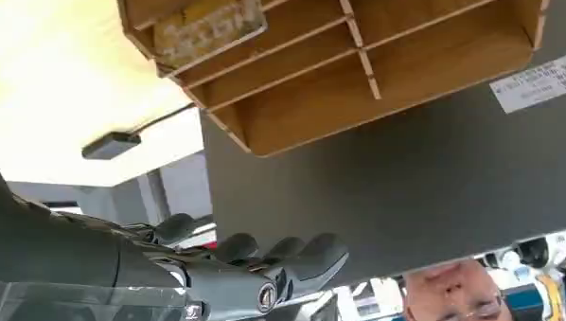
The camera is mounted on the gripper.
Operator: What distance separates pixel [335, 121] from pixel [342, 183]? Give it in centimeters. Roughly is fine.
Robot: 8 cm
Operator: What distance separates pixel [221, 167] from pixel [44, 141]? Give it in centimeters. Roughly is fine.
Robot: 26 cm
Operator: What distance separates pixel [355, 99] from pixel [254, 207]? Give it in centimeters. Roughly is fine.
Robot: 14 cm
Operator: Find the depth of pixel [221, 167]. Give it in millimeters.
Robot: 402 mm
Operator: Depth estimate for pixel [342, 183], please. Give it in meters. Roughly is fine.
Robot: 0.36 m
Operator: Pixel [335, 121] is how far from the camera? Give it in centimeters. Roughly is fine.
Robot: 29 cm
